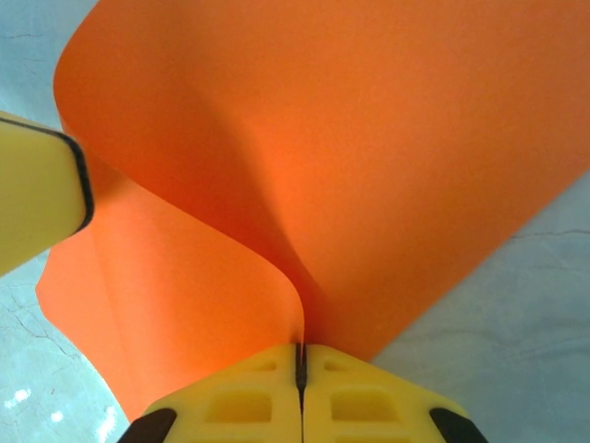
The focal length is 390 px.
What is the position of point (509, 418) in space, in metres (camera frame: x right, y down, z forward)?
(0.041, 0.037, 0.074)

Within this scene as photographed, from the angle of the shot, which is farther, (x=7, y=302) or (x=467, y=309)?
(x=7, y=302)

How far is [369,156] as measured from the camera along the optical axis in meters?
0.07

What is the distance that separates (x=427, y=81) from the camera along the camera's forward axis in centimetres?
6.5

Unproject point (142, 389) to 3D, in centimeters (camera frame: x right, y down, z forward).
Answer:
(-5.1, 5.6, 13.1)

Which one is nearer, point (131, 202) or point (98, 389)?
point (131, 202)

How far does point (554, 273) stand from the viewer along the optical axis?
64 millimetres

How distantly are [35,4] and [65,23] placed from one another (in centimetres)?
1.3

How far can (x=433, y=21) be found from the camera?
0.203 ft

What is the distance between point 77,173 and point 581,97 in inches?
3.03

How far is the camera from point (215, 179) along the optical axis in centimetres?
9.1

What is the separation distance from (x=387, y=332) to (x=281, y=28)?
2.50 inches

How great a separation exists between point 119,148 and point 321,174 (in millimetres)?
59

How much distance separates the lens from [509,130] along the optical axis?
0.06 meters

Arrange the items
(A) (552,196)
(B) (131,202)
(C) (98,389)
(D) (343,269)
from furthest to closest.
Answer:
(C) (98,389), (B) (131,202), (D) (343,269), (A) (552,196)

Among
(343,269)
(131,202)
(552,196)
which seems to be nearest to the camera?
(552,196)

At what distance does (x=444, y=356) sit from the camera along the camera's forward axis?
0.254 ft

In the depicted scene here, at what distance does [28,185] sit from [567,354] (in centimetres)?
9.0

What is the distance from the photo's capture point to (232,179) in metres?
0.09

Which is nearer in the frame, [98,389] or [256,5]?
[256,5]

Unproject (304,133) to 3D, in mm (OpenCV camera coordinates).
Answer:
(2, -17, 77)

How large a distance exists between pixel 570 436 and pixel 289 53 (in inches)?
3.41

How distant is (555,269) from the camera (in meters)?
0.06
